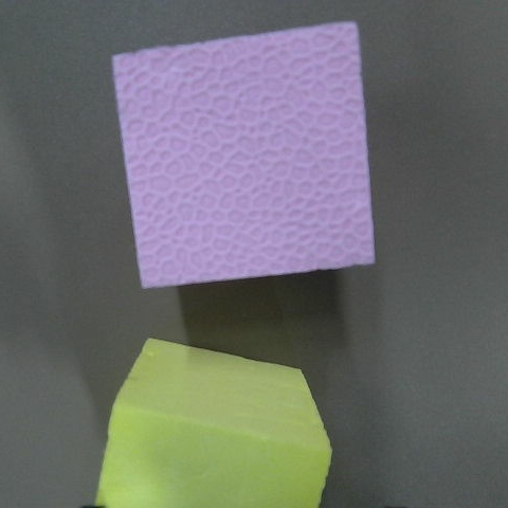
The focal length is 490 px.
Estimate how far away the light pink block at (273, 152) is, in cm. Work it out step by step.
True span ≈ 6.1 cm
Edges: (126, 170), (366, 142)
Span in pixels = √((366 − 126)² + (170 − 142)²) = 242 px
Depth = focal length × true span / span in pixels = 490 × 6.1 / 242 = 12.4 cm
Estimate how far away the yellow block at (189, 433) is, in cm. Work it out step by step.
True span ≈ 6.2 cm
Edges: (110, 420), (330, 457)
Span in pixels = √((330 − 110)² + (457 − 420)²) = 223 px
Depth = focal length × true span / span in pixels = 490 × 6.2 / 223 = 13.6 cm
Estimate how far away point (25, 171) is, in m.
0.191
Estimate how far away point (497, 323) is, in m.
0.190
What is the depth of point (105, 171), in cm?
18.9
